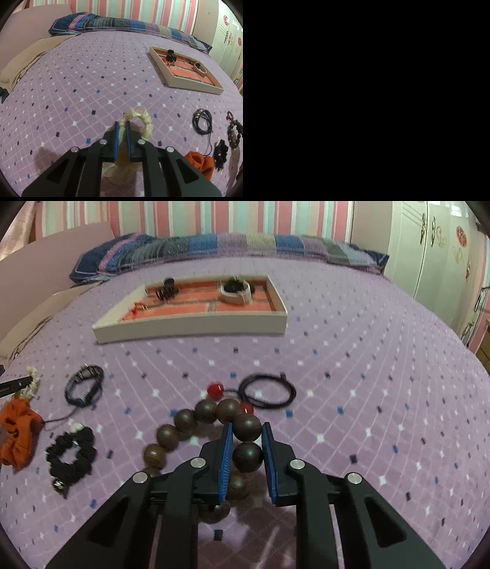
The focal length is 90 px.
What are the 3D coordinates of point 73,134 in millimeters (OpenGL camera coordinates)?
(-74, -54, -123)

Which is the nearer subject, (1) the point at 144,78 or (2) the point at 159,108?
(2) the point at 159,108

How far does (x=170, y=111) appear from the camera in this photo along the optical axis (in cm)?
16.8

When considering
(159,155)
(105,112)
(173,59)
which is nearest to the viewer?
(159,155)

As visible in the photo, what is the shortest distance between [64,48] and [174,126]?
0.579 meters

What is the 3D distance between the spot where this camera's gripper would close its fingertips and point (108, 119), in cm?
2.7

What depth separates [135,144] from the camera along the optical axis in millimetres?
74

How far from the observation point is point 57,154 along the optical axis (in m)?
0.097

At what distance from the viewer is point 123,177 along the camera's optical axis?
8.6cm

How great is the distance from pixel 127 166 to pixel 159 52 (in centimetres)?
43.9

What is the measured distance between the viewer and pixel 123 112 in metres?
0.158

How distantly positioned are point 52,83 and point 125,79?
0.195 metres

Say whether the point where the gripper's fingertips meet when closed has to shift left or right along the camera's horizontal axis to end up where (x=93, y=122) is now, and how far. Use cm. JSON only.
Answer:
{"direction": "left", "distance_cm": 4.5}

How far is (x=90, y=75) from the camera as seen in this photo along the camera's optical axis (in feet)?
0.732

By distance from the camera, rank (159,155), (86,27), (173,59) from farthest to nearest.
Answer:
1. (86,27)
2. (173,59)
3. (159,155)

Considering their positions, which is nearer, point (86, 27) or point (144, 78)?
point (144, 78)

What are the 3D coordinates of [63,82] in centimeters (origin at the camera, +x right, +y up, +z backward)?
(-14.5, 4.2, -19.9)

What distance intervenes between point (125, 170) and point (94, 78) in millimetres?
201

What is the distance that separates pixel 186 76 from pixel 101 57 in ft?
1.035

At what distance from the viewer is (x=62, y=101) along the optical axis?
163 mm

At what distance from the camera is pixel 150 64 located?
29.3 centimetres

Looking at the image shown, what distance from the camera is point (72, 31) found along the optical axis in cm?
71.1

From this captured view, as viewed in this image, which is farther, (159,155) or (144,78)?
(144,78)

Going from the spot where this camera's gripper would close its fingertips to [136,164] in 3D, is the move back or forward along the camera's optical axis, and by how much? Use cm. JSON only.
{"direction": "back", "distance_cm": 3.9}

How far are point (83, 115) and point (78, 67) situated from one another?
169 mm

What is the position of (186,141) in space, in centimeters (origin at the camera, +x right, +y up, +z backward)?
(11.5, -7.5, -12.3)

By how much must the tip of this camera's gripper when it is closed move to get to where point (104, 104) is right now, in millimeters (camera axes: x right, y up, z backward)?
(-31, 26, -36)
